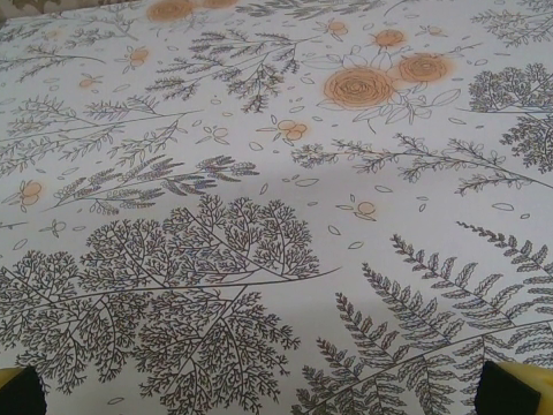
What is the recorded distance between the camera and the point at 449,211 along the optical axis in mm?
203

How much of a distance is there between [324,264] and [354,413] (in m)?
0.061

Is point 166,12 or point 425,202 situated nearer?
point 425,202

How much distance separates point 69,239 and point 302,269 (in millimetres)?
114

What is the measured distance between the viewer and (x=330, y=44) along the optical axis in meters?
0.302

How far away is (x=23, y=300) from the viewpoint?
0.191 m

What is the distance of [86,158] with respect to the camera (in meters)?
0.249

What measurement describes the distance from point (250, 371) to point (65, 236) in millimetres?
116

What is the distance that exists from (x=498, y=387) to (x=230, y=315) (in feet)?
0.358

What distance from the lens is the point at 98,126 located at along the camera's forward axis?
26.8 cm

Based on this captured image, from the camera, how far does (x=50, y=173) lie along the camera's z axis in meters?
0.244

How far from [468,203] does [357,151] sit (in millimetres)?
59

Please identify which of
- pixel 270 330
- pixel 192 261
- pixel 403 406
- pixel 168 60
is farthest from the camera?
pixel 168 60

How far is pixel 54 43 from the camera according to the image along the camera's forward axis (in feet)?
1.127

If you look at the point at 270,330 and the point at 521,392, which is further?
the point at 270,330

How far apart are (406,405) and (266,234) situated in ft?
0.293

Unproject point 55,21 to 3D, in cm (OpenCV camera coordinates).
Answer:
(-18.5, -15.6, 36.7)

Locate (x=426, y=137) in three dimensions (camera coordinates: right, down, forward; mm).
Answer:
(77, -36, 235)

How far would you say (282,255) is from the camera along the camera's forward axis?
0.195 m

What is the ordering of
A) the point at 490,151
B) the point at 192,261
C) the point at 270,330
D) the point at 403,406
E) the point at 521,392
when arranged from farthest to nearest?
the point at 490,151
the point at 192,261
the point at 270,330
the point at 403,406
the point at 521,392

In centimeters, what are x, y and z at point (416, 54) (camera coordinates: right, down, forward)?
(8.6, -9.4, 28.5)

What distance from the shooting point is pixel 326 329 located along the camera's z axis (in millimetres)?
171

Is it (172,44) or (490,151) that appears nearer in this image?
(490,151)
